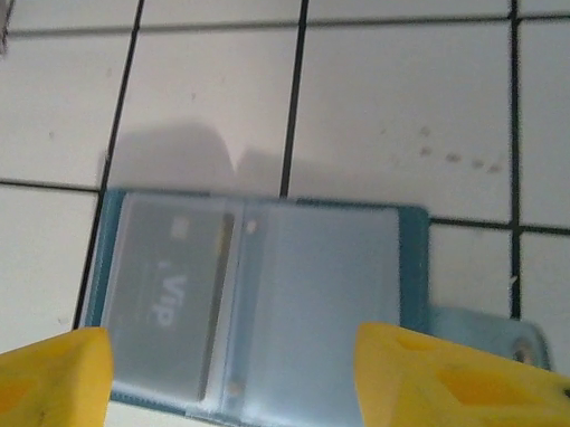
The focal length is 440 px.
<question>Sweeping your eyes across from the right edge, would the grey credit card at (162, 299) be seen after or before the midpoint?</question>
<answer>after</answer>
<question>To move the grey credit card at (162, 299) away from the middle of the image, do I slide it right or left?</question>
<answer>left</answer>
